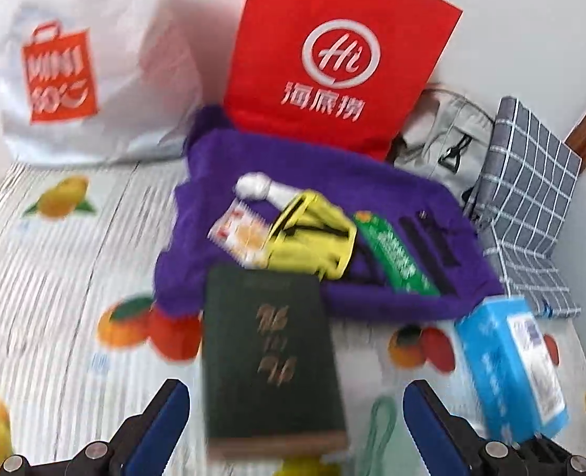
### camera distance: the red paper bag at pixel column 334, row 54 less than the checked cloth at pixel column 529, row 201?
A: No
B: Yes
B

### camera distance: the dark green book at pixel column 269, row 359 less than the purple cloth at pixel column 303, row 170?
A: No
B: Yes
B

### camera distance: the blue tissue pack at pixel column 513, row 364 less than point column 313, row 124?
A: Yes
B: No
A

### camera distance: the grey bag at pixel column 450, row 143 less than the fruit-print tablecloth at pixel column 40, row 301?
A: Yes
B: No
B

